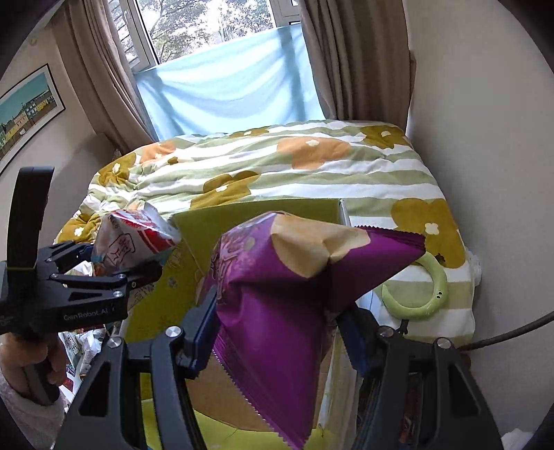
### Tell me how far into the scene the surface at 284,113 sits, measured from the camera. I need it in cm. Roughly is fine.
around 121 centimeters

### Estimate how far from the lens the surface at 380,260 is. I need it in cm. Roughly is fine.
around 7 centimeters

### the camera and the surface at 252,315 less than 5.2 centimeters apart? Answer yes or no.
no

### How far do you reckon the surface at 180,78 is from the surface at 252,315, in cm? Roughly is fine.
around 156 centimeters

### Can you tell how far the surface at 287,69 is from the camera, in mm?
around 977 millimeters

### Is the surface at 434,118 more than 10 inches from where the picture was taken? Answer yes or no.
yes

